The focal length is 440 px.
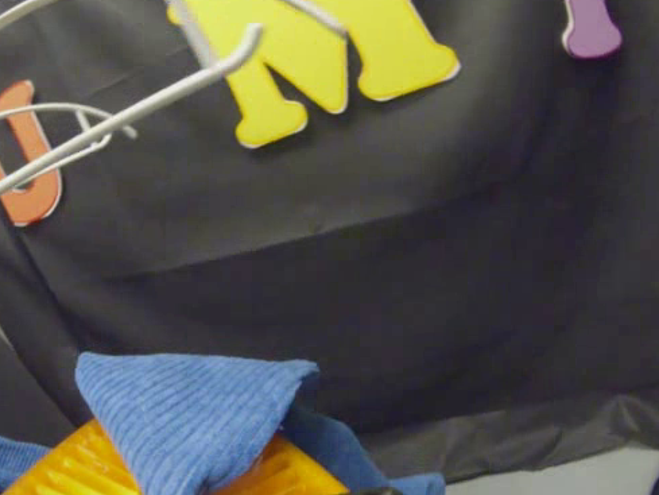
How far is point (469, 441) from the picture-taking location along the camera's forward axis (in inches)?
37.53

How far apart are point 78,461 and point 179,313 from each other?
0.73 m

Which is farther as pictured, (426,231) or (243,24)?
(426,231)

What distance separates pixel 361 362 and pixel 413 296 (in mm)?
187

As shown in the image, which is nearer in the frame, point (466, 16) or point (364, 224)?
point (466, 16)

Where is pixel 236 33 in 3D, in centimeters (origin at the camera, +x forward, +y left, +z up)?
(54.9, 11.2, 35.2)

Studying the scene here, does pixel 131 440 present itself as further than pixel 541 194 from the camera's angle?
No

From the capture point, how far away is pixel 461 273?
722mm

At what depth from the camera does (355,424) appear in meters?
0.93

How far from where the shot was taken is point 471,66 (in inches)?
21.66

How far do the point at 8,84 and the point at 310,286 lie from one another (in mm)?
729

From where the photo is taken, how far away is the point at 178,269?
73.3cm

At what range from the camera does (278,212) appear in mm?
678

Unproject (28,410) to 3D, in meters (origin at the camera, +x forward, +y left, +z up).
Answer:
(0.852, 0.727, -0.515)

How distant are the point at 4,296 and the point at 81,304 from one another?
26.2 cm

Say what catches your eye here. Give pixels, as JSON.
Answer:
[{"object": "blue garment", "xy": [192, 416]}]

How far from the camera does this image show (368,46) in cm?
54.5

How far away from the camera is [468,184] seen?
63.9cm
